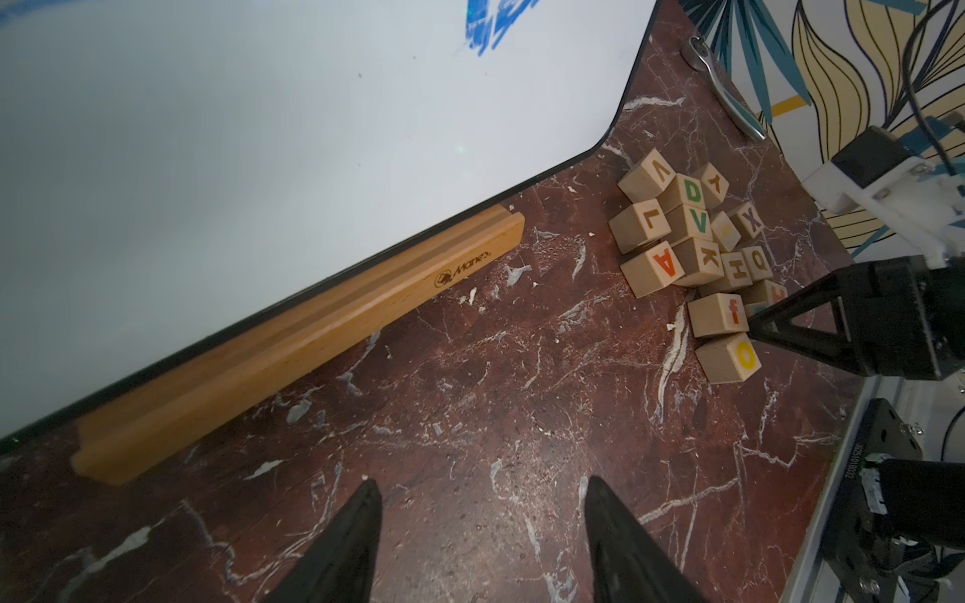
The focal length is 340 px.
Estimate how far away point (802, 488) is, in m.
0.299
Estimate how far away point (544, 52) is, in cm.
15.2
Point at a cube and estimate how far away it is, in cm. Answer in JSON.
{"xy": [651, 271], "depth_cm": 26.5}
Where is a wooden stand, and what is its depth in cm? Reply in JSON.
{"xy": [176, 409], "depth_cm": 11.3}
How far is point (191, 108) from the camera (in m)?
0.085
